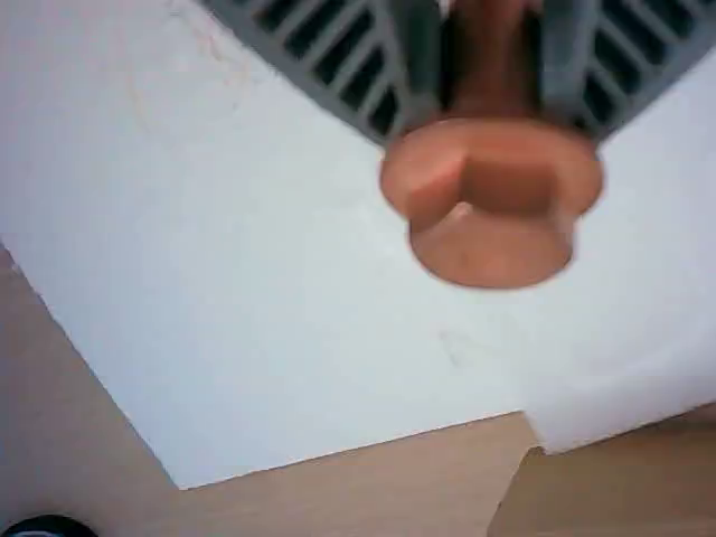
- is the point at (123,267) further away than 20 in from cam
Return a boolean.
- false
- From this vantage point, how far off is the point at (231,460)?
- 9 in
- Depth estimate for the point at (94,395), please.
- 8 in
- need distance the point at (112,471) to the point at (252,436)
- 2 in
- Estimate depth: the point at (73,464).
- 8 in
